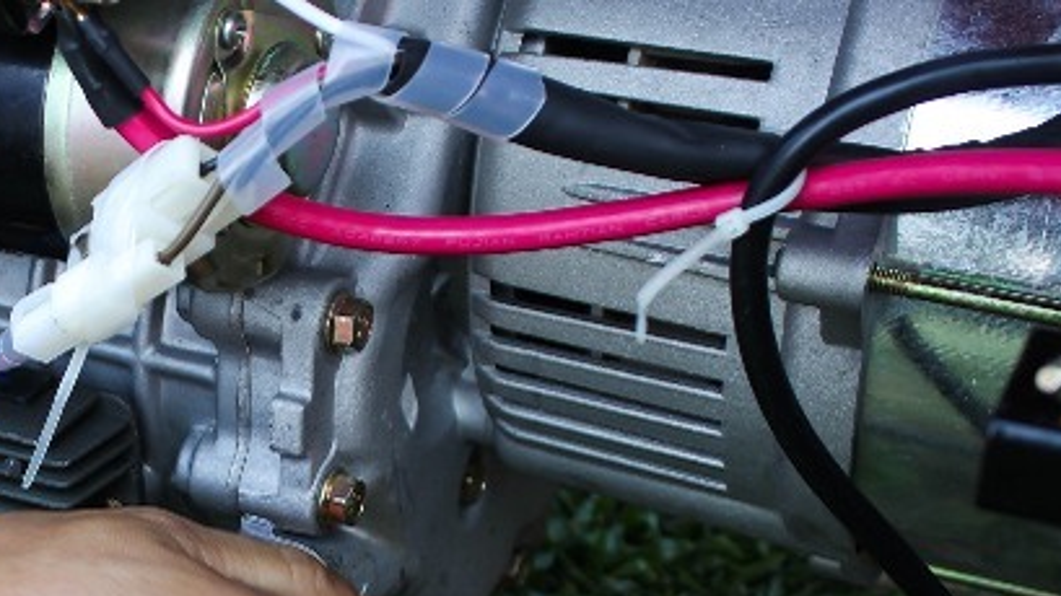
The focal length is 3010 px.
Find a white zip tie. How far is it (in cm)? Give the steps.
Pixel: (712, 244)
Edges: (639, 307), (805, 174)
Size in the image = √((805 - 639)² + (307 - 174)²) = 213 px
Physical size ≈ 5.4 cm
Depth = focal length · physical size / size in the image = 3010 · 5.4 / 213 = 76.3 cm
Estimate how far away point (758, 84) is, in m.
0.858
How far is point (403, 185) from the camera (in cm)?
90.1
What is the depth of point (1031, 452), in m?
0.641
